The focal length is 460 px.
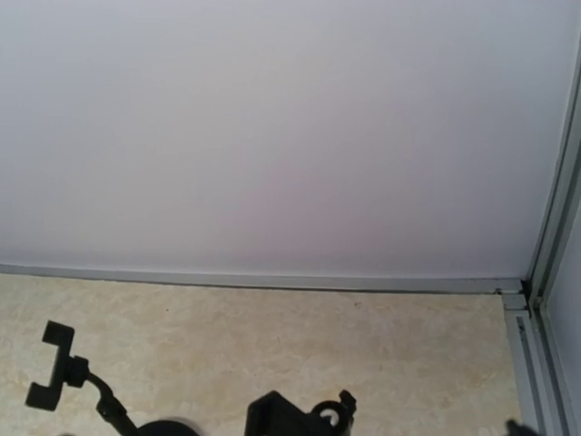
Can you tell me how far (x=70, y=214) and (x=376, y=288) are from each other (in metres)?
0.491

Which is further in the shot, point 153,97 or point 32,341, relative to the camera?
point 32,341

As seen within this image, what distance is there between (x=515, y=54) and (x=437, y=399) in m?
0.389

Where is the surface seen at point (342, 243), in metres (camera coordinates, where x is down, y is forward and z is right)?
(0.036, 0.648, 0.080)

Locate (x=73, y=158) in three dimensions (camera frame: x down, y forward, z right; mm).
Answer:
(-86, 629, -306)

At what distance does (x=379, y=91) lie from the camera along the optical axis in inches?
19.49

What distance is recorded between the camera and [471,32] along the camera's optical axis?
43.4cm

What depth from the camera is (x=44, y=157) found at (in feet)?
2.092

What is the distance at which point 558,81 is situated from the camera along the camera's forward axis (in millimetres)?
445

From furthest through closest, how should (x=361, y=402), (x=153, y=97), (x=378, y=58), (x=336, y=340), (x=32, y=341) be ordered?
(x=32, y=341), (x=336, y=340), (x=153, y=97), (x=361, y=402), (x=378, y=58)

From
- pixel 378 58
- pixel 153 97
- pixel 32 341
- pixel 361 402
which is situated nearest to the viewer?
pixel 378 58

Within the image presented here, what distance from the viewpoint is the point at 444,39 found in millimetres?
445

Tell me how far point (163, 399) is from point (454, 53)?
526mm

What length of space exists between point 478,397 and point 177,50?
0.527 m

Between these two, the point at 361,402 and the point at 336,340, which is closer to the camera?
the point at 361,402

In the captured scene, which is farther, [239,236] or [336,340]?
[239,236]

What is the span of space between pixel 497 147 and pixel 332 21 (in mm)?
240

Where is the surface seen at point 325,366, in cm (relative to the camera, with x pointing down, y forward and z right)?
(18.3, 55.8, 4.9)

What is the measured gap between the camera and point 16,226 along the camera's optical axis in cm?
75.3

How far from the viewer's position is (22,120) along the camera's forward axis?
59.9 centimetres

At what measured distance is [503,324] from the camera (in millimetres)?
564

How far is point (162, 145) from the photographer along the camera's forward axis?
0.590 m

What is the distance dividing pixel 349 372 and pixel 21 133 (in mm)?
562
